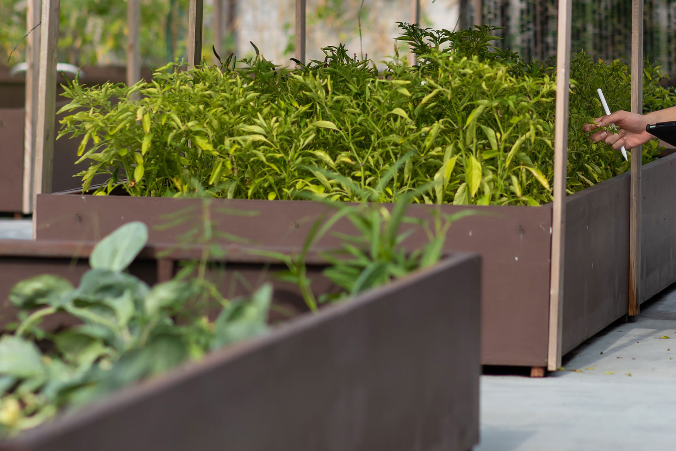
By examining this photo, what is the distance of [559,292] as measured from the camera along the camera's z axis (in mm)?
3680

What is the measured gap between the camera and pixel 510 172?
12.9ft

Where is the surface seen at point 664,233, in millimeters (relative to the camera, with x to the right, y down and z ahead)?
(942, 25, 4708)

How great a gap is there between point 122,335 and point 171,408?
0.58 m

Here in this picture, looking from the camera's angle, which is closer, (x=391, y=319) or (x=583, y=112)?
(x=391, y=319)

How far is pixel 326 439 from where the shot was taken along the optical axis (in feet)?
7.77

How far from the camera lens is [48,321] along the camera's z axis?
109 inches

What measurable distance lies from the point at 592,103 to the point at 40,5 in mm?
2654

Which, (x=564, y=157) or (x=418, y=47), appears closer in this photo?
(x=564, y=157)

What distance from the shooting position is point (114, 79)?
7.40 m

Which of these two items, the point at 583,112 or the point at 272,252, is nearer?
the point at 272,252

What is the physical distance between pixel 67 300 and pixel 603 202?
1.76m

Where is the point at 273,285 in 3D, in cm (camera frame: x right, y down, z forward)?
(-11, 10, 282)

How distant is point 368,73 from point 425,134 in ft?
1.53

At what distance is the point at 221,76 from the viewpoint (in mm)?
4309

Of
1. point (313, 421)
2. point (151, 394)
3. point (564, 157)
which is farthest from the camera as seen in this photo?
point (564, 157)

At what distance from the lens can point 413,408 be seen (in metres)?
2.66

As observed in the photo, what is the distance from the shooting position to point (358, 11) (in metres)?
8.82

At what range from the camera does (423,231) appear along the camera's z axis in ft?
11.9

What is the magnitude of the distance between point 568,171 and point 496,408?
90cm

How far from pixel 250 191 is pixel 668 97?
1680mm

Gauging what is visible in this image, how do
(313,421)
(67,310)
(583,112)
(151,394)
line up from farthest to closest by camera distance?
(583,112)
(67,310)
(313,421)
(151,394)

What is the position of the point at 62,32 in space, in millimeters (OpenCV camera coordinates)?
(-1477, -1041, 8944)
